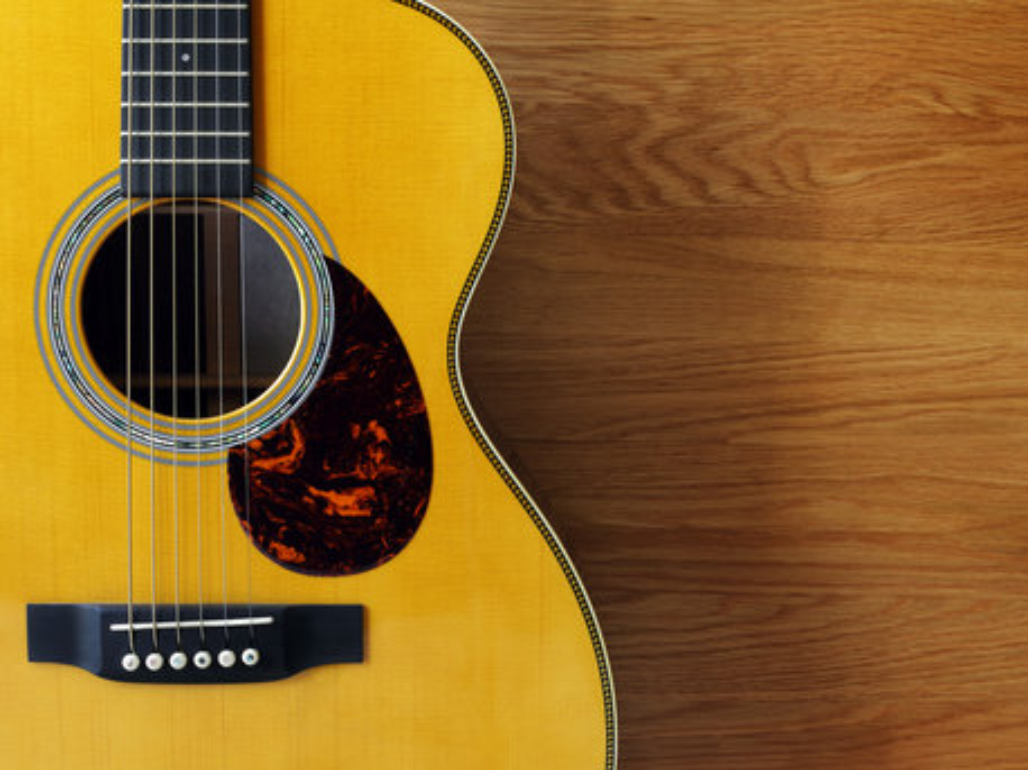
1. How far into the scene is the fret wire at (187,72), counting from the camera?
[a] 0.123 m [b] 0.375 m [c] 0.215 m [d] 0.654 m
d
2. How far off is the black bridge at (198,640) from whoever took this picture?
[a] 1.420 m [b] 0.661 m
b
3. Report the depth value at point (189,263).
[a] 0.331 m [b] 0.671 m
b
